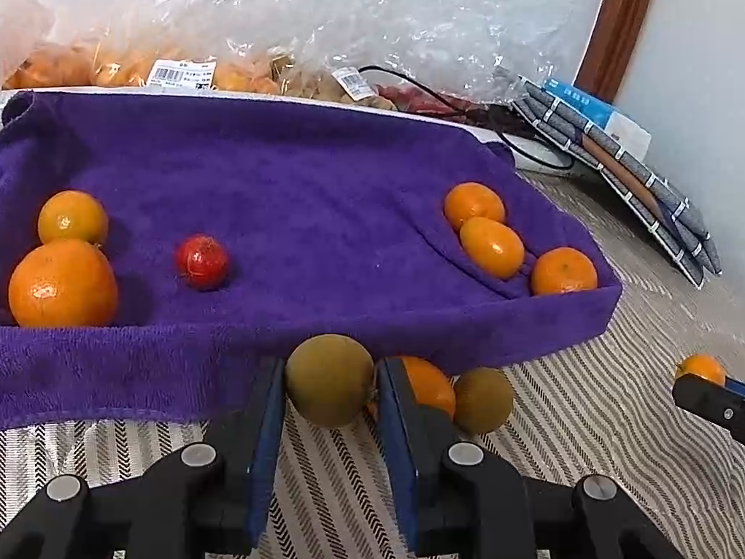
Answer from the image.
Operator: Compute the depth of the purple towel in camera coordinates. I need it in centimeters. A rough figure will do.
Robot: 27 centimeters
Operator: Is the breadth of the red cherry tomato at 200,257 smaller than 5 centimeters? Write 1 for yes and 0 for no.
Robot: 1
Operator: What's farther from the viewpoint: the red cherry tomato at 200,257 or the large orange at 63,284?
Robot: the red cherry tomato
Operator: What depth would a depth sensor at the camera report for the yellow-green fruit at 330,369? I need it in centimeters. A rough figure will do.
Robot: 12 centimeters
